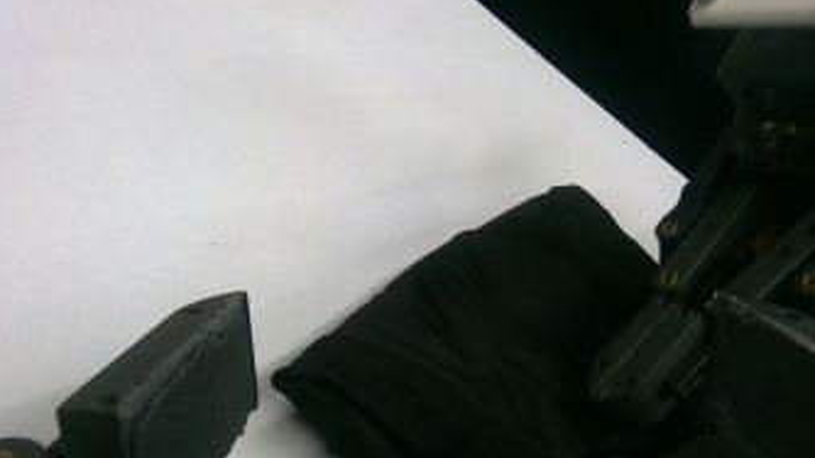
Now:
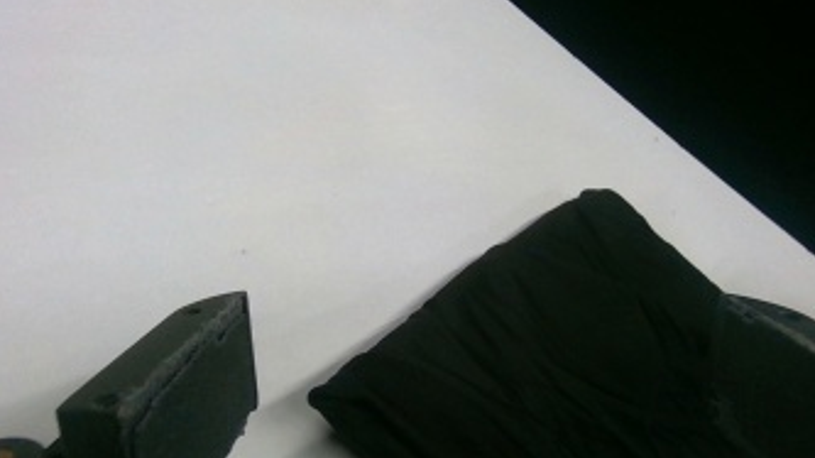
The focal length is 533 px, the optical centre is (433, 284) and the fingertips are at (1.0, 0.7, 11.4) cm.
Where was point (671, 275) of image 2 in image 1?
[626, 261]
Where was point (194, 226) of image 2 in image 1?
[166, 219]
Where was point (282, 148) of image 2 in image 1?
[256, 145]
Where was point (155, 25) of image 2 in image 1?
[138, 27]
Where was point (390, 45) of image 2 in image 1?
[364, 46]
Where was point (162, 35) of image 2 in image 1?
[145, 37]
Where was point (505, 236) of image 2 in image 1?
[472, 226]
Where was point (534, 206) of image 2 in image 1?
[503, 201]
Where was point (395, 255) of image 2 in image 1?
[361, 244]
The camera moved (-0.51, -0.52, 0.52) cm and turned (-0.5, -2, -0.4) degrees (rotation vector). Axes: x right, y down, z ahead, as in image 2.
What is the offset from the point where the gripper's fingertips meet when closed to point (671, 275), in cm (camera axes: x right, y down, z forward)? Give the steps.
Match in image 1: (626, 261)
Lens distortion: small, but there's too little parallax to triangulate reliably
Depth ≈ 25.1 cm
Right of the camera = (x - centre x) · depth / focal length = (671 - 433) · 25.1 / 533 = 11.2 cm
Down from the camera = (y - centre y) · depth / focal length = (275 - 284) · 25.1 / 533 = -0.4 cm
Offset = (right, down, depth) - fingertips = (11.2, -0.4, 25.1) - (1.0, 0.7, 11.4) = (10.2, -1.1, 13.7) cm
Between the fingers? no
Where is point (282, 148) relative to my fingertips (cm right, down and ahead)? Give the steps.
Match in image 1: (256, 145)
Lens distortion: small, but there's too little parallax to triangulate reliably
Depth ≈ 20.5 cm
Right of the camera = (x - centre x) · depth / focal length = (282 - 433) · 20.5 / 533 = -5.8 cm
Down from the camera = (y - centre y) · depth / focal length = (148 - 284) · 20.5 / 533 = -5.2 cm
Offset = (right, down, depth) - fingertips = (-5.8, -5.2, 20.5) - (1.0, 0.7, 11.4) = (-6.8, -5.9, 9.1) cm
Between the fingers? no
